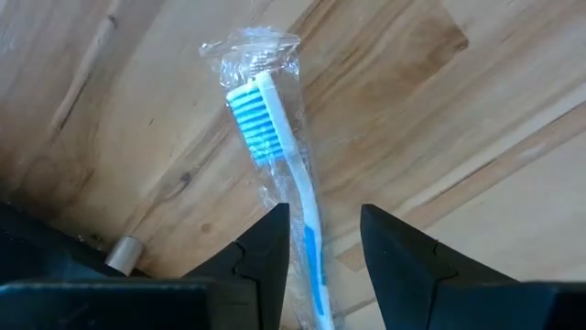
For lining up with the wrapped blue toothbrush at (x=274, y=157), which lateral direction is correct for the gripper?
left
is the handle at (x=311, y=252) down or up from the wrapped blue toothbrush at (x=274, y=157) in the photo? one word answer
down
If the gripper moves 2 centimeters straight forward, do its fingertips overshoot the position level with the wrapped blue toothbrush at (x=274, y=157)? Answer yes or no.
Yes
